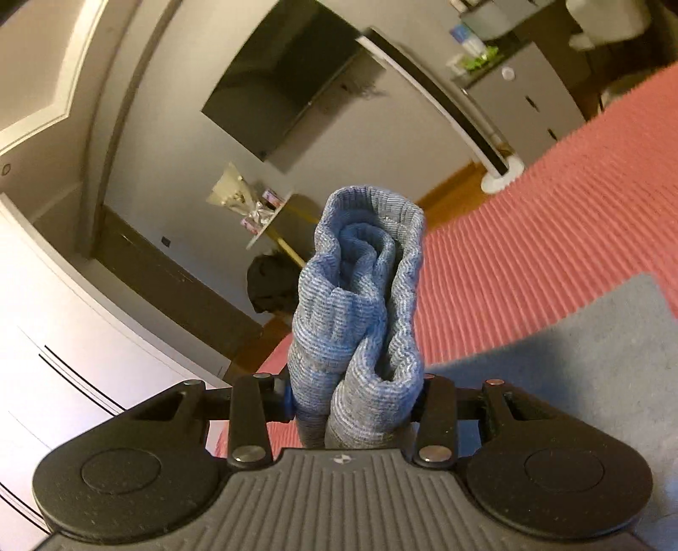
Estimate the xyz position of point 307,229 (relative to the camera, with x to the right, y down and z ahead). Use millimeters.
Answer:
(-272, -428, 2214)

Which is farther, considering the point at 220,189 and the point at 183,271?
the point at 183,271

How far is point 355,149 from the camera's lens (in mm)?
1789

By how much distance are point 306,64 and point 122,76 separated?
5.082 ft

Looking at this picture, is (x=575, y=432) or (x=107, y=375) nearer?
(x=575, y=432)

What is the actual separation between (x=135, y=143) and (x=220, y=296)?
1.76m

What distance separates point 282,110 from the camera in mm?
1588

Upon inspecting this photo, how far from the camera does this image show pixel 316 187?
2.02 metres

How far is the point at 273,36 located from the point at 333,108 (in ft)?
1.89

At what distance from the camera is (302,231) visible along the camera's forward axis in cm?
223.3

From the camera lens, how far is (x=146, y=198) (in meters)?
2.39

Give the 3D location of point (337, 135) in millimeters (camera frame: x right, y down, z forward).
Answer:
(-51, -926, 1746)

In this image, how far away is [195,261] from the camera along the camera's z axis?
2.81 m

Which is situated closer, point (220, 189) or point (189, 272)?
point (220, 189)

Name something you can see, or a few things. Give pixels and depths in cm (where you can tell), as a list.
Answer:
- bunched ribbed cuffs [365, 296]
- pink bedspread [530, 237]: 38.9 cm

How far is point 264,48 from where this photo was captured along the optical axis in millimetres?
1328

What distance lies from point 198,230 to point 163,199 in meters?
0.44

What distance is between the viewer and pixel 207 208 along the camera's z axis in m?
2.32
